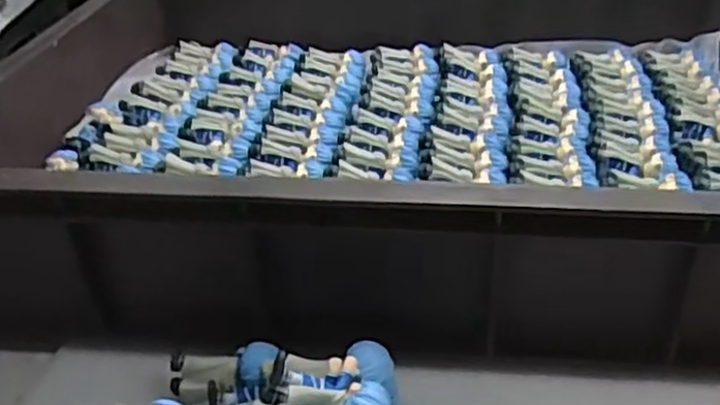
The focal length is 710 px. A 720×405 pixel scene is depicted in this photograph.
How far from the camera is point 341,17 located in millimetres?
709

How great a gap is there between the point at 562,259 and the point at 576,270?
0.037 ft

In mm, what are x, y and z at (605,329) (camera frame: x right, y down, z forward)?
(157, 81, 440)

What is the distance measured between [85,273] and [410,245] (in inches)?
7.73

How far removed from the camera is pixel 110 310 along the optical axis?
0.449 meters

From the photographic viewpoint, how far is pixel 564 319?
447 millimetres

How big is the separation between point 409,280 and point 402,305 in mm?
17

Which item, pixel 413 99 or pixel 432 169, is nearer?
pixel 432 169

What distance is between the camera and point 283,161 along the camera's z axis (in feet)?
1.751

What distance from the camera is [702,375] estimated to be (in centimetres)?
40.8

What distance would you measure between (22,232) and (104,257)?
4.6 cm

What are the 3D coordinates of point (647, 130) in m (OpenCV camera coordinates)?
(0.224, -0.056, 0.543)

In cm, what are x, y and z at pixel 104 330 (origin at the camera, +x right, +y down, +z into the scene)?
(-15.8, 8.0, 45.4)

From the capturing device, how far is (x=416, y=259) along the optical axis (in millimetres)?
453

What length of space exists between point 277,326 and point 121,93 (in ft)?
1.024

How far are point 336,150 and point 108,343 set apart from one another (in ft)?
0.678

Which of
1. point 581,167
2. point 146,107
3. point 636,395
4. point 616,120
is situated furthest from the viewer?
point 146,107

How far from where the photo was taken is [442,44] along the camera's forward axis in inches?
27.41

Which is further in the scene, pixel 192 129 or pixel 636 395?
pixel 192 129

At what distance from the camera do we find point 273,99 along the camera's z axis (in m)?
0.621

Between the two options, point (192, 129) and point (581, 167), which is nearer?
point (581, 167)

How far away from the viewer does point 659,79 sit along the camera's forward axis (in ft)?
2.036

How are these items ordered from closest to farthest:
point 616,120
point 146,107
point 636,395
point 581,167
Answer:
point 636,395 → point 581,167 → point 616,120 → point 146,107
